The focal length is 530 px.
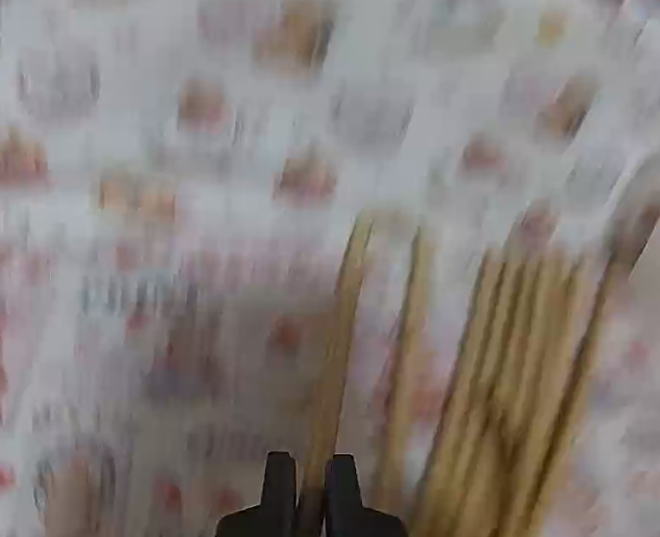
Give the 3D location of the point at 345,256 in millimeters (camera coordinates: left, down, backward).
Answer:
(-7, -6, -250)

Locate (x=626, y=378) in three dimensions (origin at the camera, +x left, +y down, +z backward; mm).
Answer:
(-145, 49, -222)

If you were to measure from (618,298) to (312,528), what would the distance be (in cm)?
23.4

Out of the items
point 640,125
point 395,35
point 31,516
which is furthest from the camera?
point 640,125

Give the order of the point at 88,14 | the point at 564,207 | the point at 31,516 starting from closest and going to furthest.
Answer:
the point at 31,516 → the point at 88,14 → the point at 564,207

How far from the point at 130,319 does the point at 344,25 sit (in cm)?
14.5

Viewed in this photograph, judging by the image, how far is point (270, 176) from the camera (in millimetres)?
238

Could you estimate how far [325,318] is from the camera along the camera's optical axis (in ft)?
0.71

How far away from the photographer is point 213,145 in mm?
222

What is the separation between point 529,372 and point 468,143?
0.357 ft

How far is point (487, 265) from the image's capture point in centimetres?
26.2

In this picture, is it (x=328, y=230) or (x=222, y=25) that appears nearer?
(x=222, y=25)

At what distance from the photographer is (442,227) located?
274 mm

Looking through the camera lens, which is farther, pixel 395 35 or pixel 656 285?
pixel 656 285

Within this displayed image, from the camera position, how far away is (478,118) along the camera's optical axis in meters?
0.23

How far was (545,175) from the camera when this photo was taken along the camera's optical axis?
10.14 inches

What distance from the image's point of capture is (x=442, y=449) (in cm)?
17.5

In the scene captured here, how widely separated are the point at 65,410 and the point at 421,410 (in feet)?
0.43

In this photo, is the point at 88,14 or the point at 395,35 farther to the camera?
the point at 395,35

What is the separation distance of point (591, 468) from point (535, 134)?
156 mm

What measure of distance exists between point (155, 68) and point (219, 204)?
7.5cm

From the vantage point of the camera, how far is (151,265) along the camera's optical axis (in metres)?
0.23

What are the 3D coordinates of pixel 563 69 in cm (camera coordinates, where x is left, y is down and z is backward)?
(-10.8, -9.4, -21.5)
